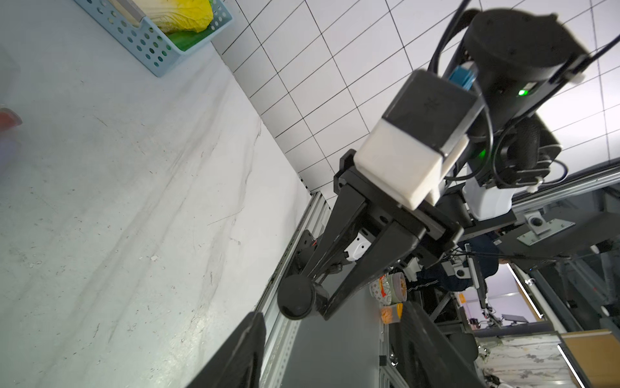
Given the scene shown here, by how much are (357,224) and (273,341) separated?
378 mm

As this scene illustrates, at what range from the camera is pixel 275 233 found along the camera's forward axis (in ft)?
1.78

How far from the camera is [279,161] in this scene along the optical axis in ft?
2.20

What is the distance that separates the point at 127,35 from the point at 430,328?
21.26 inches

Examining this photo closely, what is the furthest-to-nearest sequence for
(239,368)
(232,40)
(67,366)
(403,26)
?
(232,40)
(403,26)
(67,366)
(239,368)

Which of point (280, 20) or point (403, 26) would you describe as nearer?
point (403, 26)

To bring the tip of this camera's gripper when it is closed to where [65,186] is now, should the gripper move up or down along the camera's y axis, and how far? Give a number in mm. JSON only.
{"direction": "up", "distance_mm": 60}

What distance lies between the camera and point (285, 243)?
0.56m

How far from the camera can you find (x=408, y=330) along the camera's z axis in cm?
7.7

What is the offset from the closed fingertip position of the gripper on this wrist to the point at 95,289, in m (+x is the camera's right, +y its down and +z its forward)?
(-0.260, 0.051, 0.155)

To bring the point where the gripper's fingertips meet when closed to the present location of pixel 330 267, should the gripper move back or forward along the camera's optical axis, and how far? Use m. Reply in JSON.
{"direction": "forward", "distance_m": 0.098}

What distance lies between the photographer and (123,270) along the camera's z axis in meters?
0.28

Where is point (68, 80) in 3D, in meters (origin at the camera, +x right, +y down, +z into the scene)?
(-0.341, -0.144, 0.294)

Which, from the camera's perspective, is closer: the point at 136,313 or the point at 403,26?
the point at 136,313

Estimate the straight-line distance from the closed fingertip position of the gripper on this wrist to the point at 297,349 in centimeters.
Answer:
46.6

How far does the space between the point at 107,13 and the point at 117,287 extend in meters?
0.39

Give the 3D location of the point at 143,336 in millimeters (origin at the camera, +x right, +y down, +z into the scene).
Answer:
(-222, 166, 272)

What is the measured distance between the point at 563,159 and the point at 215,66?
94.6 centimetres

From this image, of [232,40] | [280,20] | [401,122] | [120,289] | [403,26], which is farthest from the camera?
[232,40]

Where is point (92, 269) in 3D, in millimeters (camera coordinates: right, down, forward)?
(-266, 81, 253)

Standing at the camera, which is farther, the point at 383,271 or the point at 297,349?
the point at 297,349

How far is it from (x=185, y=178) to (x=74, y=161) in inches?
5.28

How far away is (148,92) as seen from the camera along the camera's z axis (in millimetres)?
382

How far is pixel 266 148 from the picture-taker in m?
0.64

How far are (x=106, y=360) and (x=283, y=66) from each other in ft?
2.19

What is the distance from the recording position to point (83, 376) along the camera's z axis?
0.22m

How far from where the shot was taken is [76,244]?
0.816ft
